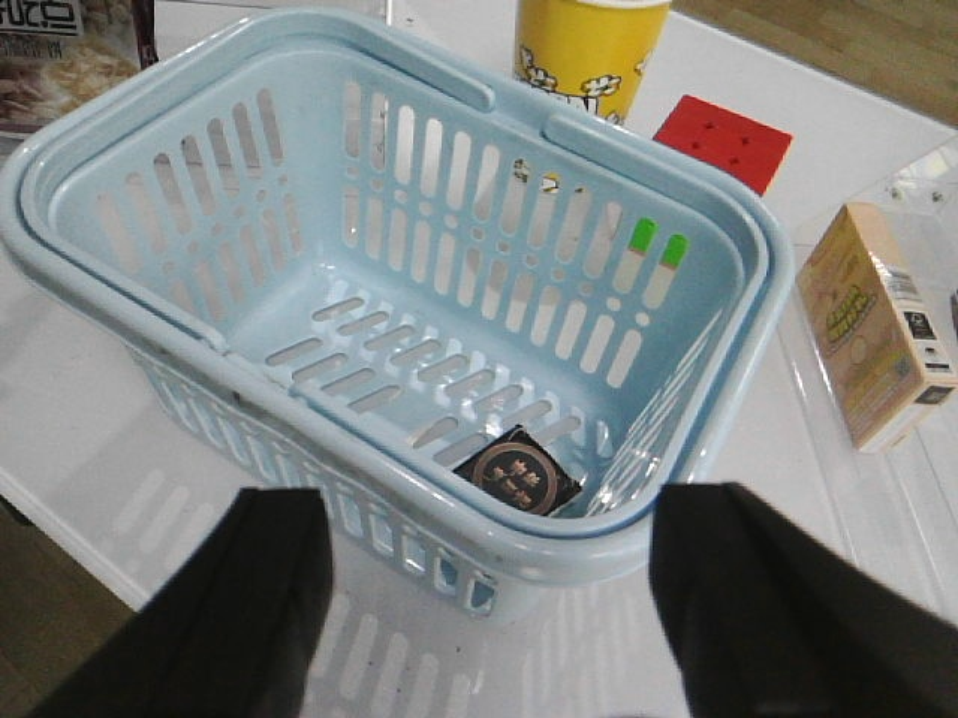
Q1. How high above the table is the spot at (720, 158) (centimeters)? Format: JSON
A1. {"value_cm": 9.0}

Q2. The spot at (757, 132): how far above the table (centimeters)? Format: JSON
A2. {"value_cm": 8.9}

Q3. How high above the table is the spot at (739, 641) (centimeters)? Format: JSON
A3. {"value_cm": 33.1}

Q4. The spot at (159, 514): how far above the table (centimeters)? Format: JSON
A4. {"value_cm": 0.0}

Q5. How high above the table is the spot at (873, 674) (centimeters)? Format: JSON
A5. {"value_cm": 34.1}

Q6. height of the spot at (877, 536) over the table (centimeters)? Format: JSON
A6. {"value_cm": 0.0}

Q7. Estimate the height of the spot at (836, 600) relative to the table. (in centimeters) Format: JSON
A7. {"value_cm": 33.6}

